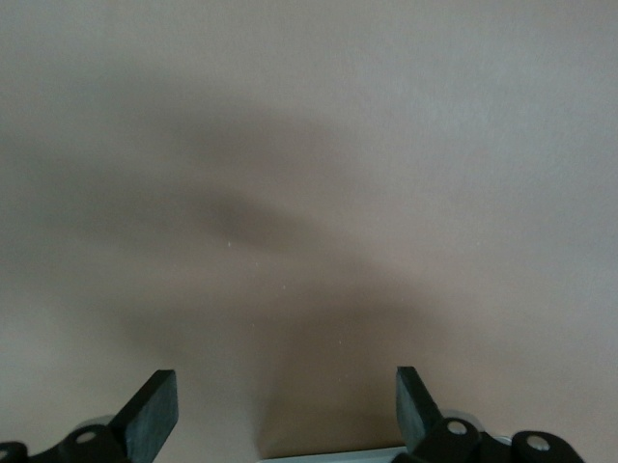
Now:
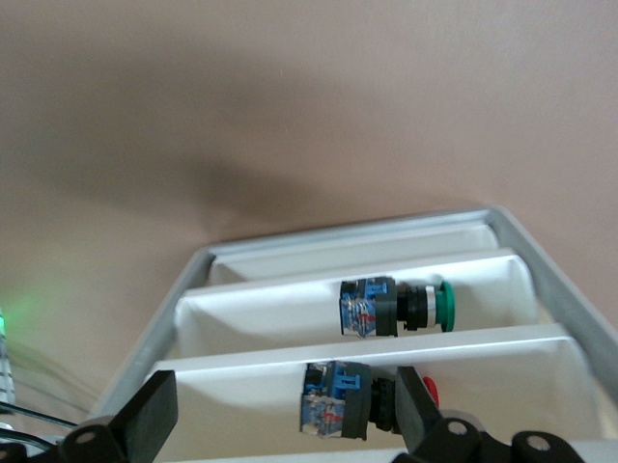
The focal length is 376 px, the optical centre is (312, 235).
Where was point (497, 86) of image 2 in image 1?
[507, 362]
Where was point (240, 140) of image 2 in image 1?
[299, 385]
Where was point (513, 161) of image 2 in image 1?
[521, 410]
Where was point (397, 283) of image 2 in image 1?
out of view
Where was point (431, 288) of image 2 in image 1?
out of view
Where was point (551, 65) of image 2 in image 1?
[547, 351]
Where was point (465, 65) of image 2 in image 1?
[483, 347]
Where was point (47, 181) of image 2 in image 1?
[120, 402]
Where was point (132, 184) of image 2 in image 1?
[198, 409]
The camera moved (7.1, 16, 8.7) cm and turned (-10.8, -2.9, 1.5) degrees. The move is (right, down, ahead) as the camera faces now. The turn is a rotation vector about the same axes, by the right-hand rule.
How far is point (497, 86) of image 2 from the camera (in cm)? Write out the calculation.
In image 1: (507, 362)
Lens distortion: small
Without the rotation = (507, 362) rotated by (10.8, 2.9, -1.5) degrees = (525, 284)
Shift in y = 284 - 86 = 198 px
Pixels from centre = 284 - 235 = 49 px
Depth = (focal length · move down - pixels from centre · move ahead) / shift = (376 · 16 - 49 · 8.7) / 198 = (6016 - 426.3) / 198 = 5589.7 / 198 = 28.2 cm
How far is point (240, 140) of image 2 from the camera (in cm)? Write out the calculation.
In image 1: (299, 385)
Lens distortion: small
Without the rotation = (299, 385) rotated by (10.8, 2.9, -1.5) degrees = (321, 308)
Shift in y = 308 - 140 = 168 px
Pixels from centre = 308 - 235 = 73 px
Depth = (focal length · move down - pixels from centre · move ahead) / shift = (376 · 16 - 73 · 8.7) / 168 = (6016 - 635.1) / 168 = 5380.9 / 168 = 32.0 cm
